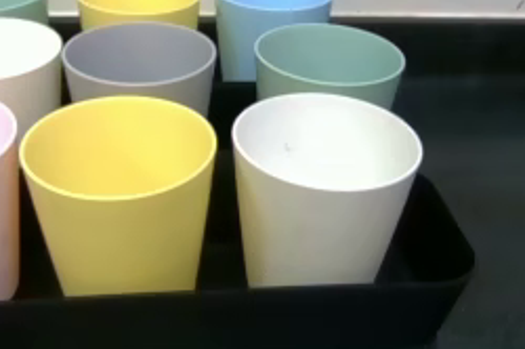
Question: quick one: does the yellow cup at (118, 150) move right or left to get to the black tray at (225, 318)?
[A] left
[B] right
Answer: B

Question: which way does the yellow cup move in the image to get to the black tray at (225, 318), up or down?
[A] down
[B] up
Answer: A

Question: Given a maximum jaw aperture of 0.025 m, is the yellow cup too wide to be grasped between the jaws?
[A] Yes
[B] No
Answer: A

